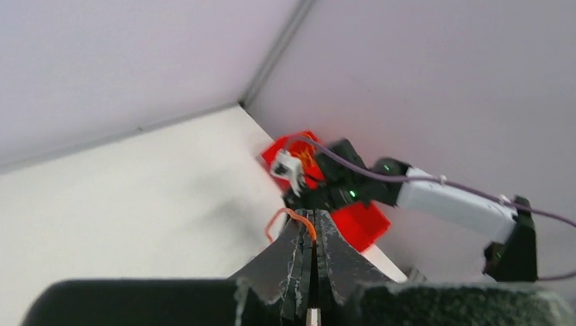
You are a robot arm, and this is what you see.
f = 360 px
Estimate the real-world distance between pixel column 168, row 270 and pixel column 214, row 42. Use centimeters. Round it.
About 49 cm.
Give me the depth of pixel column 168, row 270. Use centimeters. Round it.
About 64 cm.
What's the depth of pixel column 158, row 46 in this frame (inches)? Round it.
About 28 in.
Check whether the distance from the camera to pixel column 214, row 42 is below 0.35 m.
No.
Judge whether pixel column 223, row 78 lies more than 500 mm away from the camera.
Yes.
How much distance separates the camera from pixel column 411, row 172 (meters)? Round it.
About 0.57 m.
